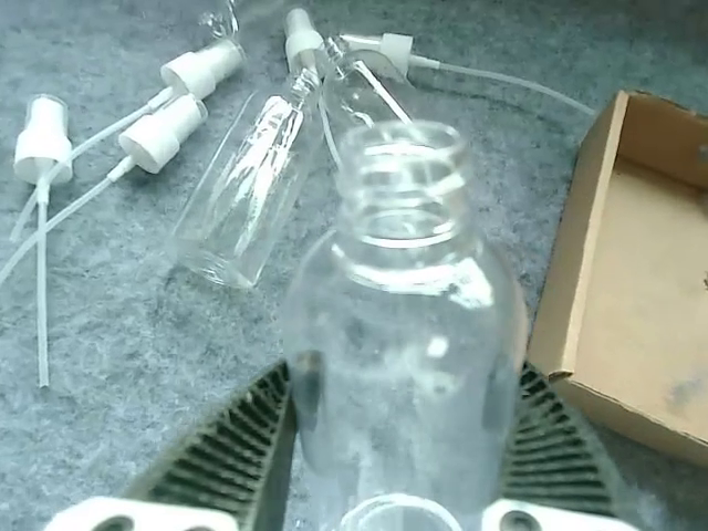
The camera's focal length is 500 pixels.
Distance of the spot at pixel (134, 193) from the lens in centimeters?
about 24.3 centimetres
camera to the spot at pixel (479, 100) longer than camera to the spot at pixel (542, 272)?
yes
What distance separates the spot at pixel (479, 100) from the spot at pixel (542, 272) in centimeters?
about 10.9 centimetres
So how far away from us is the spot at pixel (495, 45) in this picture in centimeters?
about 30.5 centimetres
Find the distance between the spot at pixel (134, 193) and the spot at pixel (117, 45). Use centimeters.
about 9.6 centimetres
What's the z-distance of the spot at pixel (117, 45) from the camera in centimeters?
about 27.7 centimetres
